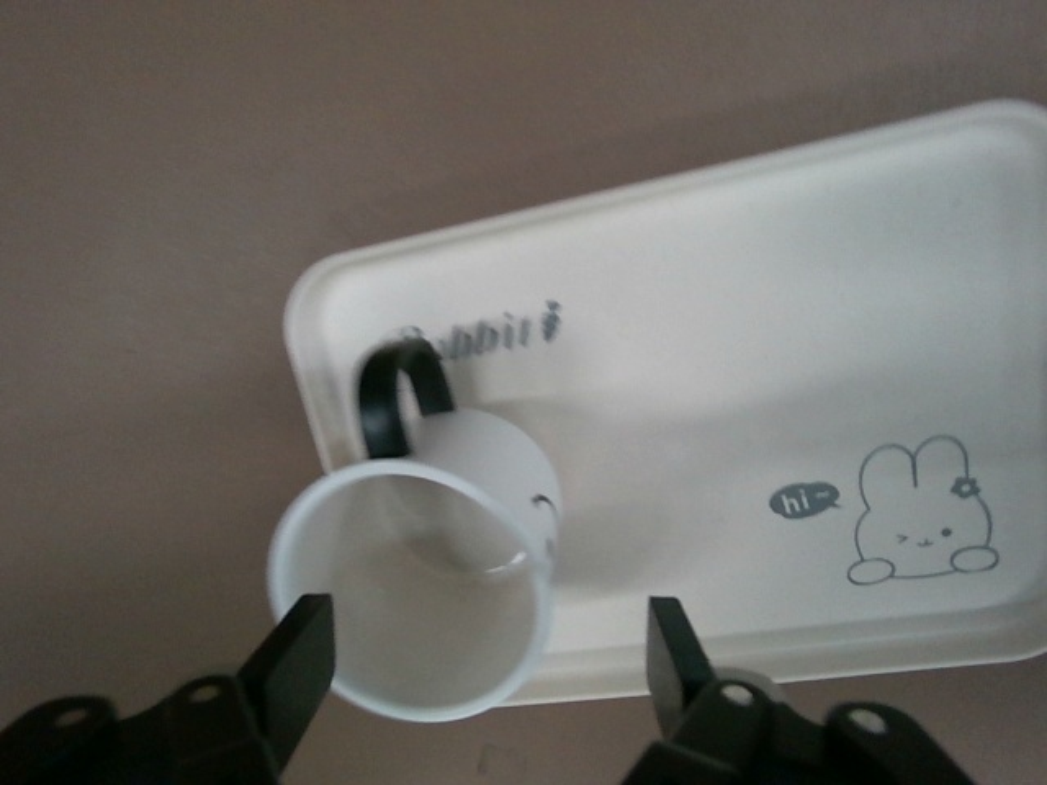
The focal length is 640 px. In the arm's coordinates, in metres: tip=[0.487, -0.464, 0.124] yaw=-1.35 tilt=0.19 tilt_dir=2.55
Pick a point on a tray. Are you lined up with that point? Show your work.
Tray: pixel (735, 329)
Where the gripper would land: (542, 481)
Error right in the picture ≈ 0.079 m
Error up in the picture ≈ 0.067 m
Picture right, in the arm's axes = (cos(yaw), sin(yaw)) = (cos(-1.35), sin(-1.35)) = (0.219, -0.976)
Picture up, in the arm's axes = (-sin(yaw), cos(yaw)) = (0.976, 0.219)
Move = error right × picture right + error up × picture up = 0.079 × (0.219, -0.976) + 0.067 × (0.976, 0.219) = (0.083, -0.062) m
New position = tip + move = (0.487, -0.464) + (0.083, -0.062) = (0.570, -0.526) m
Distance to move = √(0.083² + (-0.062)²) = 0.104 m
Lined up (within 0.02 m)? 0.104 ≥ 0.02, so no
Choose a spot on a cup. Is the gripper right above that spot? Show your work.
Cup: pixel (416, 599)
Where the gripper would land: (542, 481)
Error right in the picture ≈ -0.049 m
Error up in the picture ≈ -0.041 m
Picture right, in the arm's axes = (cos(yaw), sin(yaw)) = (cos(-1.35), sin(-1.35)) = (0.219, -0.976)
Picture up, in the arm's axes = (-sin(yaw), cos(yaw)) = (0.976, 0.219)
Move = error right × picture right + error up × picture up = -0.049 × (0.219, -0.976) + (-0.041) × (0.976, 0.219) = (-0.051, 0.039) m
New position = tip + move = (0.487, -0.464) + (-0.051, 0.039) = (0.436, -0.425) m
Distance to move = √((-0.051)² + 0.039²) = 0.064 m
Lined up (within 0.02 m)? 0.064 ≥ 0.02, so no
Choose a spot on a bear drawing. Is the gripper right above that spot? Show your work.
Bear drawing: pixel (916, 515)
Where the gripper would land: (542, 481)
Error right in the picture ≈ 0.157 m
Error up in the picture ≈ -0.010 m
Picture right, in the arm's axes = (cos(yaw), sin(yaw)) = (cos(-1.35), sin(-1.35)) = (0.219, -0.976)
Picture up, in the arm's axes = (-sin(yaw), cos(yaw)) = (0.976, 0.219)
Move = error right × picture right + error up × picture up = 0.157 × (0.219, -0.976) + (-0.010) × (0.976, 0.219) = (0.025, -0.155) m
New position = tip + move = (0.487, -0.464) + (0.025, -0.155) = (0.512, -0.619) m
Distance to move = √(0.025² + (-0.155)²) = 0.157 m
Lined up (within 0.02 m)? 0.157 ≥ 0.02, so no
